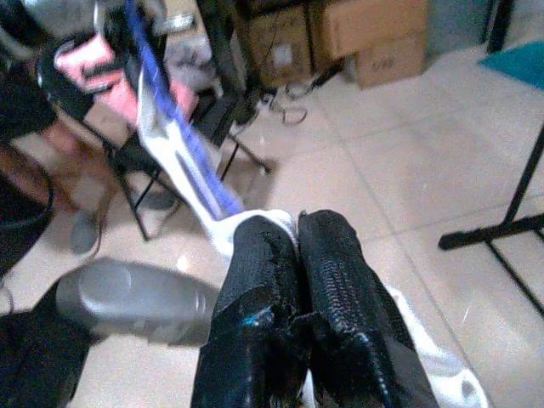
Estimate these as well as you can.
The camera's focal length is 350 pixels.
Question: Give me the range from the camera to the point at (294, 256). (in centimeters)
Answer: 7.8 cm

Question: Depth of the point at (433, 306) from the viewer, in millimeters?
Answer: 901 mm

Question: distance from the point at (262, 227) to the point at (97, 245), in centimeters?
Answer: 146.8 cm

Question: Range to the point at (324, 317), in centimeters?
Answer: 6.2 cm

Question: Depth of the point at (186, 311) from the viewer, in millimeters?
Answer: 415 mm

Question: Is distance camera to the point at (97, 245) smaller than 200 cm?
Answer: yep

